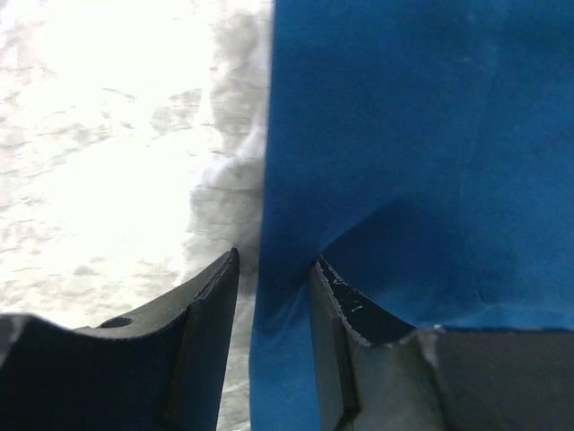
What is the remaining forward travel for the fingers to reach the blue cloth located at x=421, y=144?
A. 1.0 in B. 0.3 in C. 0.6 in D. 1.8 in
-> A
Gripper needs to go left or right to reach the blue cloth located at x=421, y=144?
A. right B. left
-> A
